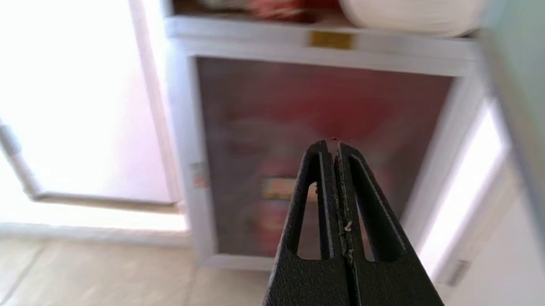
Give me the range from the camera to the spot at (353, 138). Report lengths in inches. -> 33 in
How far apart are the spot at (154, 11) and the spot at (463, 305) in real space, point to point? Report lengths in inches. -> 40 in
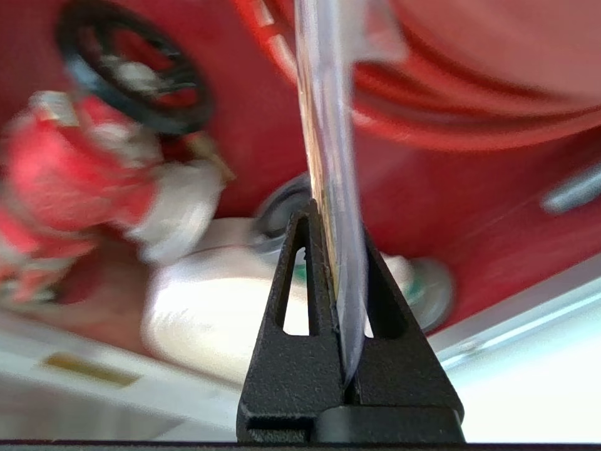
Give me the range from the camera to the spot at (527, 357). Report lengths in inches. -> 17 in
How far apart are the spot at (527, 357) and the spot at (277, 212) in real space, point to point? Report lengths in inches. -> 12 in
